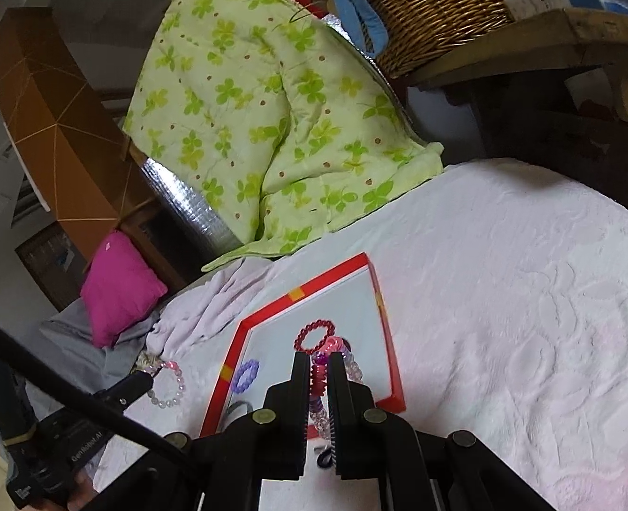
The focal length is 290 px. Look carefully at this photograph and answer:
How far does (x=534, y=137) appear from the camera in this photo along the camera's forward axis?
0.625m

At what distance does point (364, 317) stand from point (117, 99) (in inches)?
153.83

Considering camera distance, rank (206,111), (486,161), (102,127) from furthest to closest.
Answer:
(102,127)
(206,111)
(486,161)

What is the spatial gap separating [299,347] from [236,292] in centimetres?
36.7

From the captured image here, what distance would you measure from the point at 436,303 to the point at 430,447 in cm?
27.0

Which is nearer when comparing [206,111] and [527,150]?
[527,150]

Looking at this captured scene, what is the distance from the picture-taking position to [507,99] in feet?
2.193

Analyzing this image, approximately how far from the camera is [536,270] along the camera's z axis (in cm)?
24.7

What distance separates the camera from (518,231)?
0.309 meters

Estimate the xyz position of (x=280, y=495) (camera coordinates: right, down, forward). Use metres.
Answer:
(-0.033, 0.228, 0.206)

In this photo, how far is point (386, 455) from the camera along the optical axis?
0.191 ft

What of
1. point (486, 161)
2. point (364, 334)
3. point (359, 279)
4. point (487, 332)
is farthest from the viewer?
point (486, 161)

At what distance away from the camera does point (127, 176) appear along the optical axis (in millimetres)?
1054

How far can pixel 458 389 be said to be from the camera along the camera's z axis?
20.5 cm

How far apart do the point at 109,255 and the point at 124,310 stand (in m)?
0.224

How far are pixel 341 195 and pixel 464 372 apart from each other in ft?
2.142

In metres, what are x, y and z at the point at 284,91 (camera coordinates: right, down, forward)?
(-0.097, -0.549, 0.848)

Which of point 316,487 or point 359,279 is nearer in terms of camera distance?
point 316,487

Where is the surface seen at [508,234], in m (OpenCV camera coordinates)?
(0.255, -0.034, 0.318)

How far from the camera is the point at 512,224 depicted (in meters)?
0.327

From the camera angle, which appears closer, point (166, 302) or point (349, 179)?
point (349, 179)

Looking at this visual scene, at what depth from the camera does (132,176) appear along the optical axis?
1.077 metres

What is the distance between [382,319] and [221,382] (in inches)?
10.25
